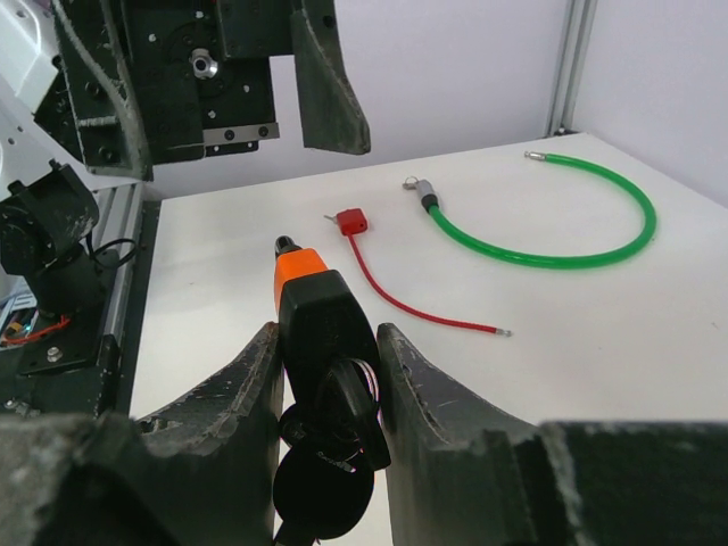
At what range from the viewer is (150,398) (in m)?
0.409

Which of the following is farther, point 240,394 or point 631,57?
point 631,57

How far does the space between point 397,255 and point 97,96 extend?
0.395 m

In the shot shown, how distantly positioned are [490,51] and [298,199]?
403mm

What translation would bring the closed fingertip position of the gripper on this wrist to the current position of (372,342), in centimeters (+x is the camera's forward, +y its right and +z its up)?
(-2.6, 1.2, 0.1)

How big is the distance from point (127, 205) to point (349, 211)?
13.17 inches

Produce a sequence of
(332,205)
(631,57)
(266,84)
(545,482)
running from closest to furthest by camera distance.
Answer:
(545,482) < (266,84) < (332,205) < (631,57)

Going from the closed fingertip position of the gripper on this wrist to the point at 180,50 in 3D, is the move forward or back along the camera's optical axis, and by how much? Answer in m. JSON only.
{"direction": "forward", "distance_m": 0.103}

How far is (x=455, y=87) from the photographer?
0.817 m

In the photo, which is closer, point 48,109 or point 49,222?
point 48,109

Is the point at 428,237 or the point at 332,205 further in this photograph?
the point at 332,205

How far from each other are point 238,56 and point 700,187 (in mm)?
651

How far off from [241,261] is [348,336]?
1.568ft

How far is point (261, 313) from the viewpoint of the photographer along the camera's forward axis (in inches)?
19.55

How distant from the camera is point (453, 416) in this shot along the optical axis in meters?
0.078

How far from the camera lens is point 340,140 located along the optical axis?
0.235 m

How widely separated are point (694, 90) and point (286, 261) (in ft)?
2.319

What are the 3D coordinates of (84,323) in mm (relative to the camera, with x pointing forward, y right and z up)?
(473, -281, -51)

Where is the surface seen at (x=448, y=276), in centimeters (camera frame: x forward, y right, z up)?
(53.6, 9.0, -0.4)

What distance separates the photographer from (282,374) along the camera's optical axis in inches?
5.10

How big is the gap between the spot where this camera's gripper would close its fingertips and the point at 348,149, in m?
0.112

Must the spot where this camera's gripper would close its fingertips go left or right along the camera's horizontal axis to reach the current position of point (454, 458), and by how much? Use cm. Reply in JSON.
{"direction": "right", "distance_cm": 2.0}

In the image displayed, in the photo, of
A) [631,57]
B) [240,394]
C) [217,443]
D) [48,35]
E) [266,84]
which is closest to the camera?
[217,443]

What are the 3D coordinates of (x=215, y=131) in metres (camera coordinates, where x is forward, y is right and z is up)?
(0.264, -0.082, 0.078)

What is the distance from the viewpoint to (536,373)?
0.421 m

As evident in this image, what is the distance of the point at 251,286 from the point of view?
533 millimetres

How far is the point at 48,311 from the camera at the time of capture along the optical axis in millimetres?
472
